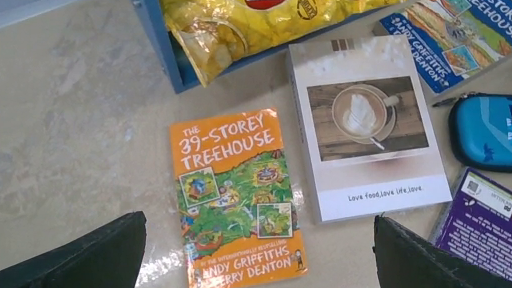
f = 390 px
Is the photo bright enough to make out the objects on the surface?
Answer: Yes, the scene is lit well enough to make out the objects clearly.
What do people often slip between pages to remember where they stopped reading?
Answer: A bookmark
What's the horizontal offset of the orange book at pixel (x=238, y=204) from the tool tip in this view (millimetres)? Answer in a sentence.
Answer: Lining my fingers up with the orange book at pixel (x=238, y=204) takes a sideways move of 37 mm left.
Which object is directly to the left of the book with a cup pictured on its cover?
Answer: The book titled Treehouse is directly to its left.
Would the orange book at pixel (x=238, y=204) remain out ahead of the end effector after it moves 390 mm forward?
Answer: no
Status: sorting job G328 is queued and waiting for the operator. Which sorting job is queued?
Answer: The queued sorting job is G328.
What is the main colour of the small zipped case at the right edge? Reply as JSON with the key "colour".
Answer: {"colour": "blue"}
